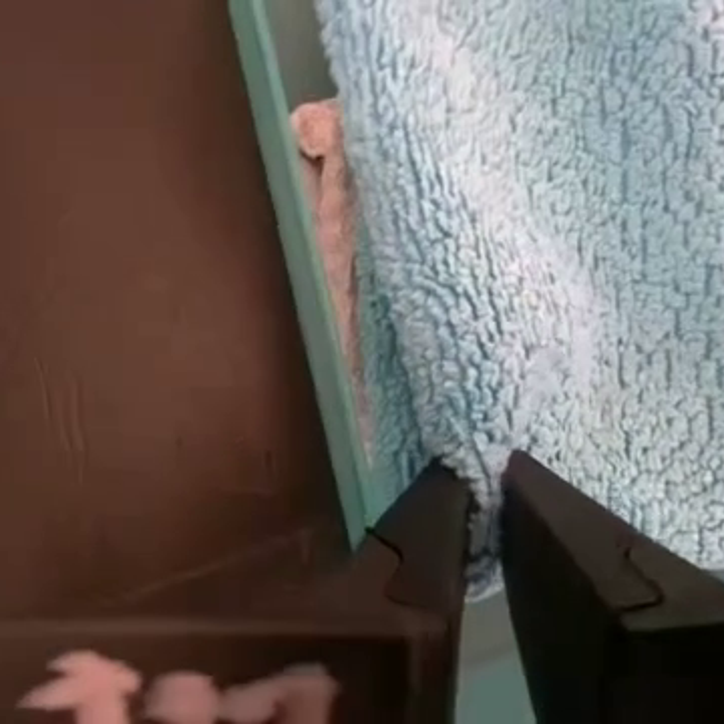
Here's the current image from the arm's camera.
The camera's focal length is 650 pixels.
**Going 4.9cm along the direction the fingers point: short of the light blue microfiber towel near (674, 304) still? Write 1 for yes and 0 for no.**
0

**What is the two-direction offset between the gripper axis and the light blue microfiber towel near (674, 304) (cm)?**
right: 4.0cm, then up: 2.2cm

